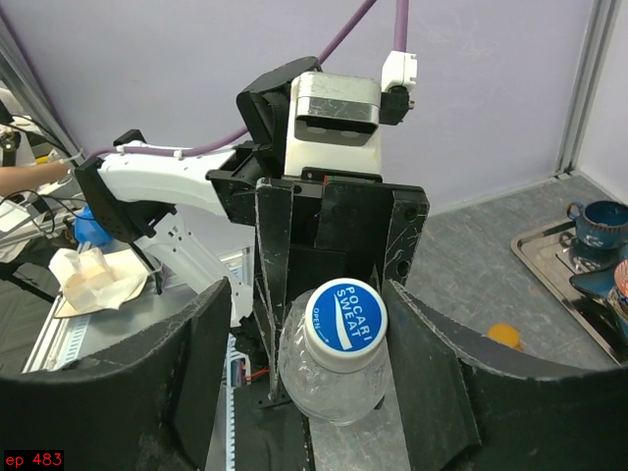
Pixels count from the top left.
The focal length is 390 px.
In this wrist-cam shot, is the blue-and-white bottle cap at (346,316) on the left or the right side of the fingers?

Right.

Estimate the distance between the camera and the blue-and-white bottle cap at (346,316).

5.2 inches.

